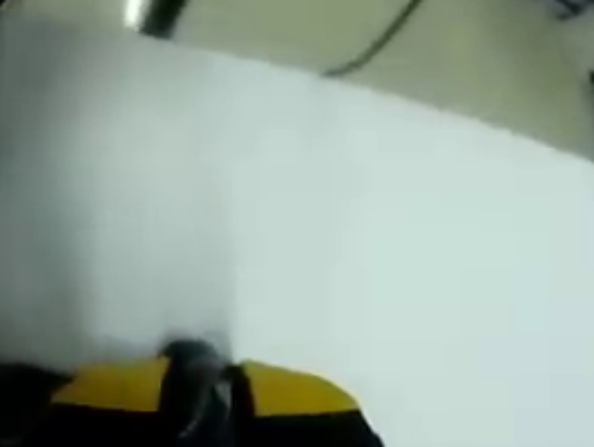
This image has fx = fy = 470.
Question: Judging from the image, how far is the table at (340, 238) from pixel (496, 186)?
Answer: approx. 9.7 cm

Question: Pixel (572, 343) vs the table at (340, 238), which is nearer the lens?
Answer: the table at (340, 238)

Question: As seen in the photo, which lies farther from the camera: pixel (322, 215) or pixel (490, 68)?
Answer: pixel (490, 68)

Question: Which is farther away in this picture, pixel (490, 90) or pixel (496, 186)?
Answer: pixel (490, 90)

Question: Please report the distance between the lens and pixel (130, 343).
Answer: approx. 12.2 cm

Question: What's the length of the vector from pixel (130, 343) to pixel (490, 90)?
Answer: approx. 170.2 cm

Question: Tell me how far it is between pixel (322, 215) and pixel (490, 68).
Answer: approx. 169.8 cm

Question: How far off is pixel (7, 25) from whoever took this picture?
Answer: approx. 11.5 cm

